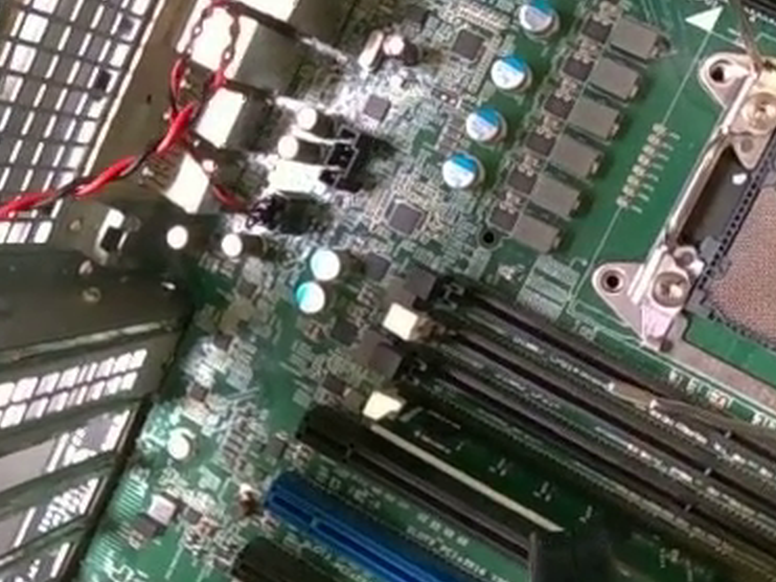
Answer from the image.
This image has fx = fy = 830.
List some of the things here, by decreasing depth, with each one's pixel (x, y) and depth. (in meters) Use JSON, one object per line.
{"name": "cylindrical capacitor", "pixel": [310, 298], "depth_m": 0.208}
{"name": "black PCIe slot", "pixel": [337, 436], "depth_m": 0.205}
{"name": "cylindrical capacitor", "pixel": [461, 170], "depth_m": 0.199}
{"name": "cylindrical capacitor", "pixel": [484, 124], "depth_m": 0.198}
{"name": "cylindrical capacitor", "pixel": [509, 74], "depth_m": 0.196}

